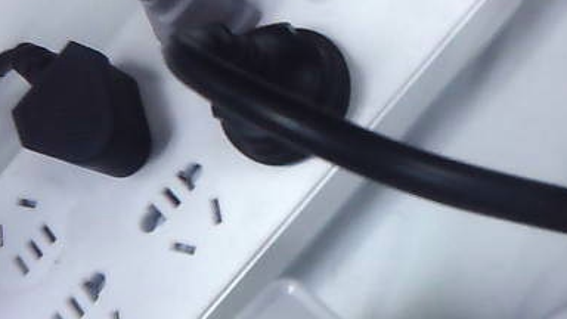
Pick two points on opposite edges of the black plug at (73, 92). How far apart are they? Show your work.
Actual size ≈ 3.4 cm
Edges: (53, 157), (88, 47)
Apparent size = √((88 − 53)² + (157 − 47)²) = 115 px
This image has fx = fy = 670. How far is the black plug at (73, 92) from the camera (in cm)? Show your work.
Distance from the camera = focal length × actual size / apparent size = 670 × 3.4 / 115 = 19.8 cm
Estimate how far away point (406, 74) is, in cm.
17.5
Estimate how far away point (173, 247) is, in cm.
18.9
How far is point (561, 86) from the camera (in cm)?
18.8
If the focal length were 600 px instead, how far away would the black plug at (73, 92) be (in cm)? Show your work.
Distance from the camera = focal length × actual size / apparent size = 600 × 3.4 / 115 = 17.7 cm
